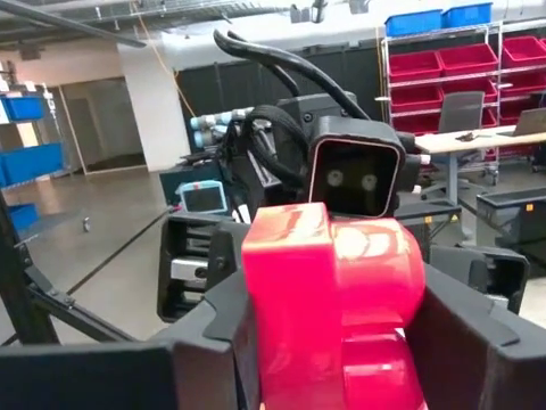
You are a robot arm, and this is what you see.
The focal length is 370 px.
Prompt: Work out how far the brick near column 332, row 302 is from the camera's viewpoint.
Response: The depth is 0.08 metres.

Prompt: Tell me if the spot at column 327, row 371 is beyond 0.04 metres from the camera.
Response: Yes.

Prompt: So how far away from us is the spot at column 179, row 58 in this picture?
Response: Depth: 5.22 metres.

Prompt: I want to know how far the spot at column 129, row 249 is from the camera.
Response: I'd say 3.72 metres.

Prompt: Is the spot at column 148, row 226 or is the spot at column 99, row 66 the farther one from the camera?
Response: The farther one is the spot at column 99, row 66.

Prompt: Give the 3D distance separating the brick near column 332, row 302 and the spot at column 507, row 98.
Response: Best guess: 4.71 metres.

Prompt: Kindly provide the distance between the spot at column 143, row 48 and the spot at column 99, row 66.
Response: I get 0.68 metres.

